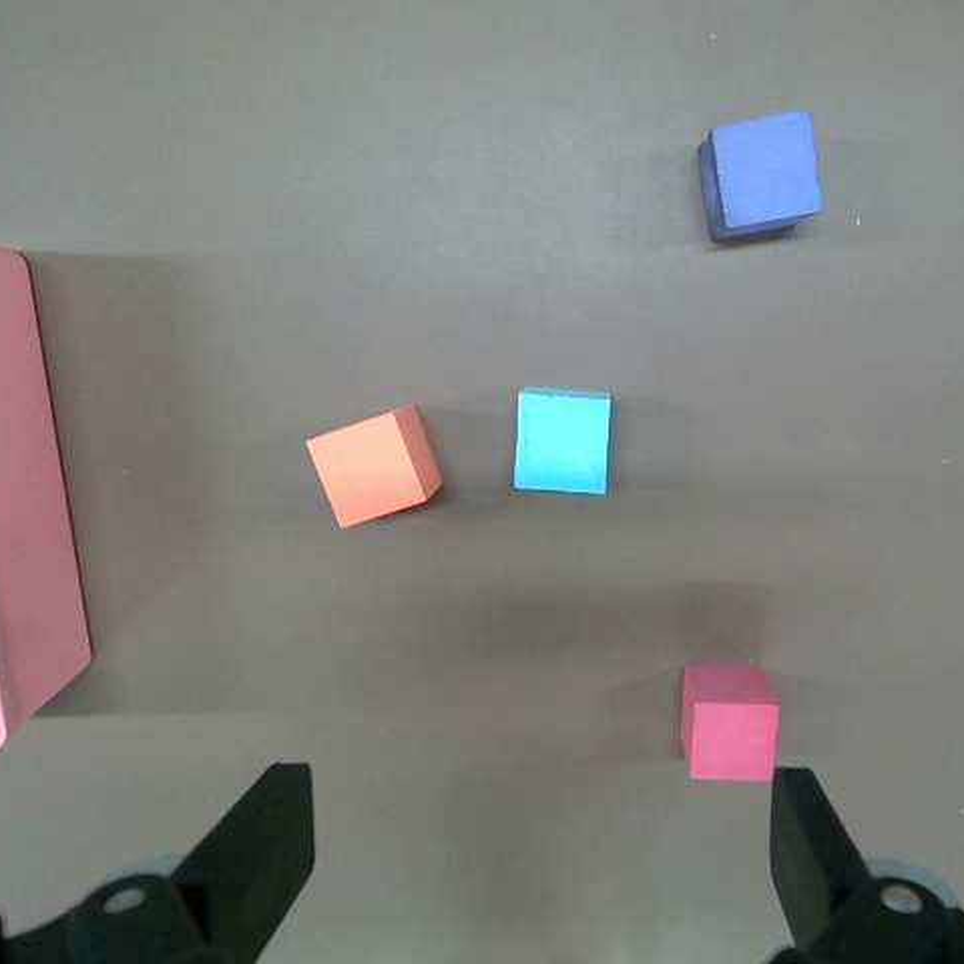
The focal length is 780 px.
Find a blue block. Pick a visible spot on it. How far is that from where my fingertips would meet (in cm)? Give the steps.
Where the fingertips would meet: pixel (545, 785), depth ≈ 16.4 cm
Blue block: pixel (563, 426), depth ≈ 48.8 cm
Forward = object depth − fingertip depth = 48.8 − 16.4 = 32.4 cm
Right of the fingertips ≈ -0.9 cm
Down from the fingertips ≈ -10.2 cm
Total distance = √(forward² + right² + down²) = √(32.4² + (-0.9)² + (-10.2)²) = 34.0 cm
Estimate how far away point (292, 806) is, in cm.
14.0
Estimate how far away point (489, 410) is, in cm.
54.6
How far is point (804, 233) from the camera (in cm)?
52.2
